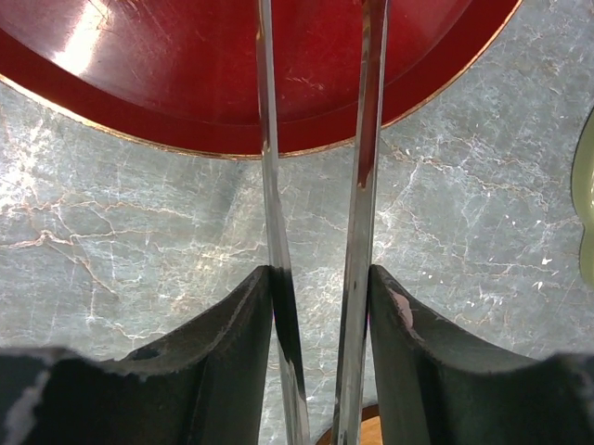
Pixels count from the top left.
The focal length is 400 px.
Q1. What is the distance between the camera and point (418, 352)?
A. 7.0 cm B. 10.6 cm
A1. A

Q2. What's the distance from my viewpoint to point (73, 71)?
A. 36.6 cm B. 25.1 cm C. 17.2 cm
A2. C

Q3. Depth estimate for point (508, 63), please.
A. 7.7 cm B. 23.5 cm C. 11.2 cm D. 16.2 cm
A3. B

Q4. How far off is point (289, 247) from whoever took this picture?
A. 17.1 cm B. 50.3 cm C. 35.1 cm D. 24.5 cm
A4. D

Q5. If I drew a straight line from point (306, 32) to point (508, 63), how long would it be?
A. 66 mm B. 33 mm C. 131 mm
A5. C

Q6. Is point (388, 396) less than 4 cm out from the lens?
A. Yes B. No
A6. B

